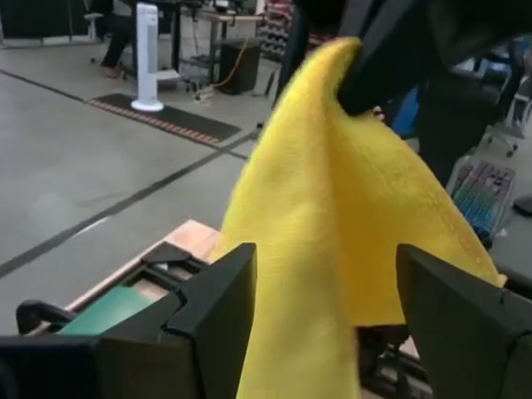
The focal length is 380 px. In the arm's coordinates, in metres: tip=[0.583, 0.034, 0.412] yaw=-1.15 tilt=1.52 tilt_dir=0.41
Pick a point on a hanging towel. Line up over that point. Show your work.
Hanging towel: at (323, 213)
Spot straight below the gripper: (327, 259)
Error right in the picture ≈ -0.004 m
Error up in the picture ≈ 0.005 m
Picture right, in the arm's axes = (cos(yaw), sin(yaw)) = (cos(-1.15), sin(-1.15)) = (0.408, -0.913)
Picture up, in the arm's axes = (-sin(yaw), cos(yaw)) = (0.913, 0.408)
Move = error right * picture right + error up * picture up = -0.004 * (0.408, -0.913) + 0.005 * (0.913, 0.408) = (0.003, 0.006) m
New position = tip + move = (0.583, 0.034) + (0.003, 0.006) = (0.586, 0.040) m
Length of the move = sqrt(0.003^2 + 0.006^2) = 0.007 m
Already lined up (within 0.02 m)? 0.007 < 0.02, so yes
